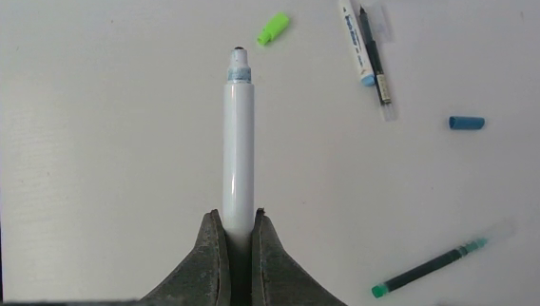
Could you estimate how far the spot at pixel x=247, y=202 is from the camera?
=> about 11.9 cm
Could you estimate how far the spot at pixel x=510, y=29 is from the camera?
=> about 44.8 cm
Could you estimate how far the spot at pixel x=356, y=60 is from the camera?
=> about 40.3 cm
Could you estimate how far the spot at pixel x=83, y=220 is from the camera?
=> about 32.1 cm
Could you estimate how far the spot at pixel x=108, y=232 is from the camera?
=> about 32.2 cm
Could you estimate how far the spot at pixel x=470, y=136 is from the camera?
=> about 40.4 cm
